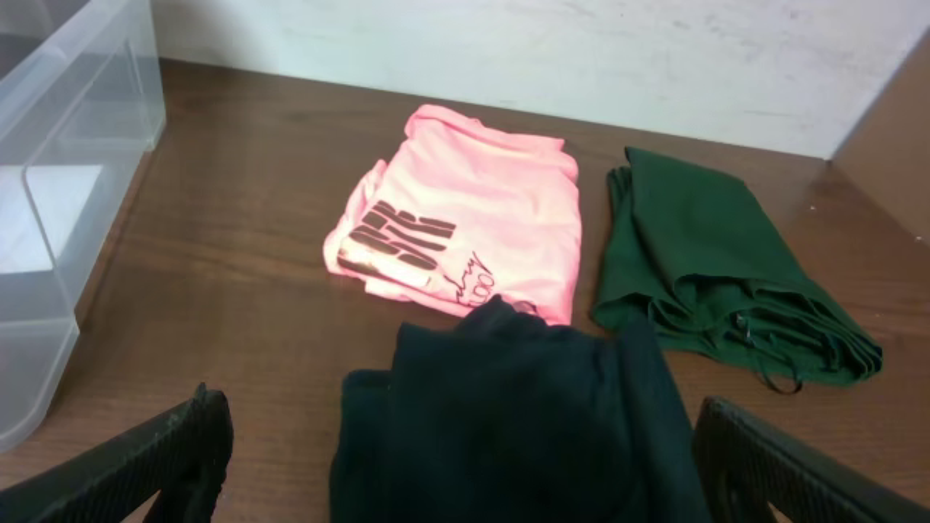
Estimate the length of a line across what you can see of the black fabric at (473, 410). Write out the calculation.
True size ~ 17.6 cm
Edge pixels: (343, 410), (683, 410)
Apparent size = 683 - 343 = 340 px
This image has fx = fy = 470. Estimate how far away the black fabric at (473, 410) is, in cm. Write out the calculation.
Distance from the camera = focal length * true size / apparent size = 470 * 17.6 / 340 = 24.3 cm
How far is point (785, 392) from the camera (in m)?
0.31
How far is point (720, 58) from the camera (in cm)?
56.0
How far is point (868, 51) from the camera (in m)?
0.55
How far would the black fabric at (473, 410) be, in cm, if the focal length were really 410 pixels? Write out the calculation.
Distance from the camera = focal length * true size / apparent size = 410 * 17.6 / 340 = 21.2 cm
